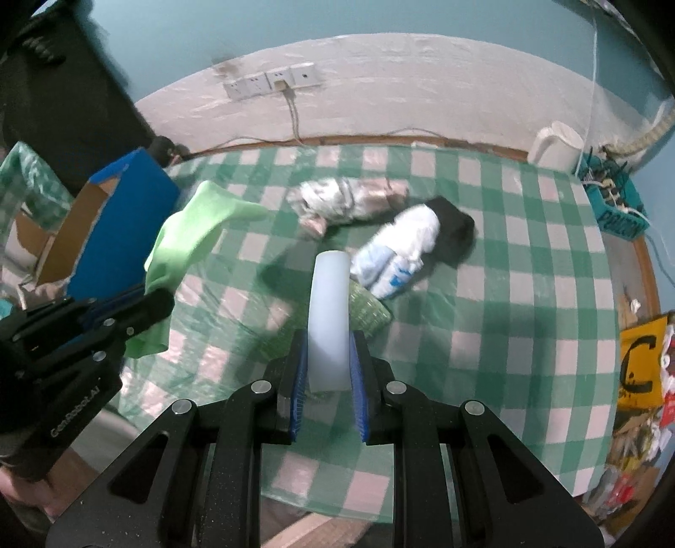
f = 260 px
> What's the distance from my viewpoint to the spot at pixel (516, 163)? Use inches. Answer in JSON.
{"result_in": 9.6}
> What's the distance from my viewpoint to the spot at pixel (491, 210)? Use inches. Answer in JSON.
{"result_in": 9.8}
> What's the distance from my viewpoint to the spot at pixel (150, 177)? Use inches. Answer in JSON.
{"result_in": 11.7}
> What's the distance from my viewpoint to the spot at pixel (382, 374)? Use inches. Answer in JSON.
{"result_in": 3.4}
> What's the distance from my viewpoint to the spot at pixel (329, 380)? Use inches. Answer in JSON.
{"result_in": 4.2}
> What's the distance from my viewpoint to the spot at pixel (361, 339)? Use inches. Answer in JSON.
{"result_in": 4.3}
